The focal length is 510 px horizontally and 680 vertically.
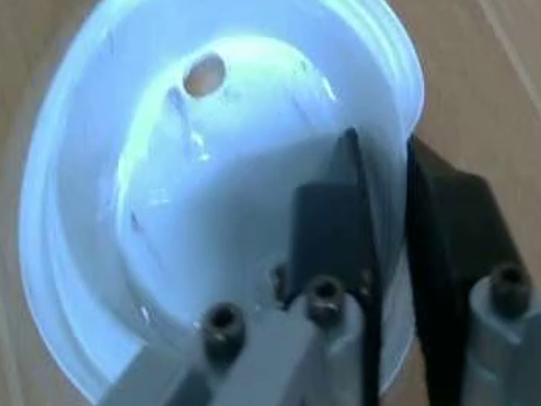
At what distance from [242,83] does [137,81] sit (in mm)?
30

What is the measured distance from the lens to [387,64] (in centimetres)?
13.9

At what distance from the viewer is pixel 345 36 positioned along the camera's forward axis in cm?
14.0

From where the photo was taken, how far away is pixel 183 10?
5.77 inches

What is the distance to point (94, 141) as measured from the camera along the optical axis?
0.483 feet

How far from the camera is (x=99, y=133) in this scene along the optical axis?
0.148 metres

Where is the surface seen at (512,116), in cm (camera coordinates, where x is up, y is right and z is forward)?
(2.1, 8.0, 15.7)

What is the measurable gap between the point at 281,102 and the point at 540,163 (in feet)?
0.277

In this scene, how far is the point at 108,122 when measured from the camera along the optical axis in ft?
0.487

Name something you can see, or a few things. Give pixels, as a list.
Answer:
- disc (190, 163)

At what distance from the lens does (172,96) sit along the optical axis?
150mm

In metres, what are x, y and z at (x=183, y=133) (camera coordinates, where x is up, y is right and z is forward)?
(0.015, -0.025, 0.149)

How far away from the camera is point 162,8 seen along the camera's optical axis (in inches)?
5.75
